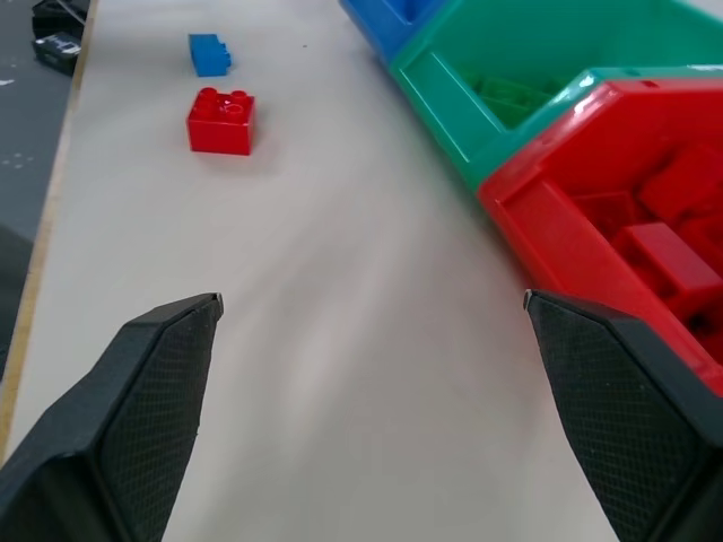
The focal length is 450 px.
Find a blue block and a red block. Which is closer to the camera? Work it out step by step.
Blue block: pixel (209, 53), depth ≈ 29.1 cm
Red block: pixel (219, 121), depth ≈ 23.6 cm
Depths: 23.6 < 29.1
Closer: red block
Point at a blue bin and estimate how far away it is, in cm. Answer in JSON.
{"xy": [388, 23], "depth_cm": 28.2}
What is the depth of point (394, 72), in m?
0.269
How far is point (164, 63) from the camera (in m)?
0.303
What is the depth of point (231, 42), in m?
0.333
